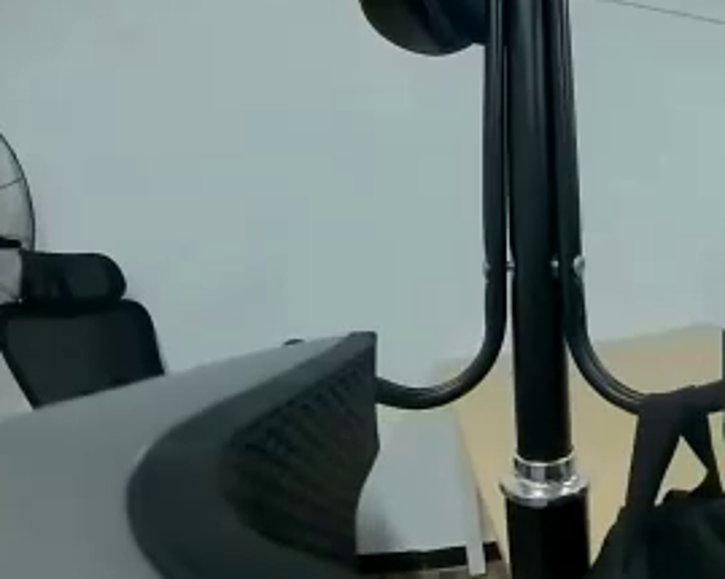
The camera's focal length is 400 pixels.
pixel of the low hook	<615, 389>
